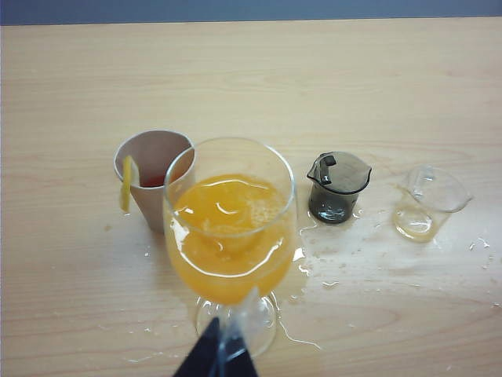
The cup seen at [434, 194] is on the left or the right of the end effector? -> Right
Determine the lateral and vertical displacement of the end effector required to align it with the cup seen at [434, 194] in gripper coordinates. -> 8.6 inches right / 5.2 inches down
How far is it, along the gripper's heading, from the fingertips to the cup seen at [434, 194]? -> 12.2 inches
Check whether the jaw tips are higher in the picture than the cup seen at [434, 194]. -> No
